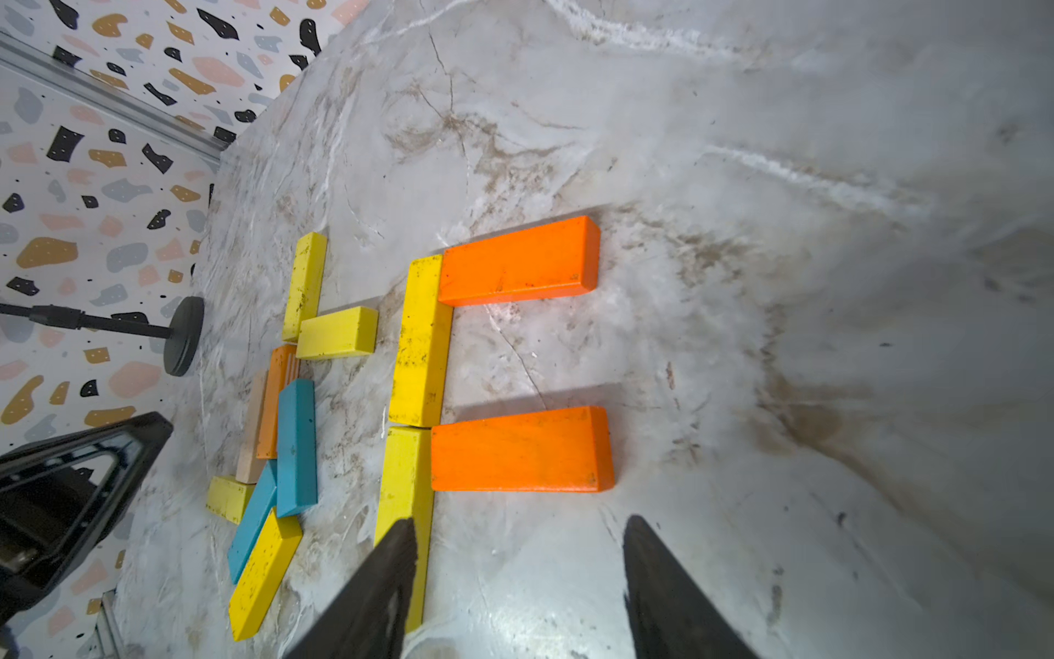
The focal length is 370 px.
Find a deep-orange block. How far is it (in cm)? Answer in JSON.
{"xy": [547, 451], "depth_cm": 14.4}
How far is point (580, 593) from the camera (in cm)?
14.0
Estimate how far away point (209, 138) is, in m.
0.690
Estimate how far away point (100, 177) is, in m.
0.600
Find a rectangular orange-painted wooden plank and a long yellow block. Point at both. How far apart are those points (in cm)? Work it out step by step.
Rectangular orange-painted wooden plank: pixel (283, 374), depth ~ 31.0 cm
Long yellow block: pixel (419, 378), depth ~ 19.9 cm
Difference in the image plane ~ 14.4 cm
Depth difference = 31.0 - 19.9 = 11.1 cm
Total distance = sqrt(difference in the image plane**2 + depth difference**2) = sqrt(14.4**2 + 11.1**2) = 18.2 cm
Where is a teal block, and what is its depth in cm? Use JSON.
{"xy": [298, 470], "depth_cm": 26.2}
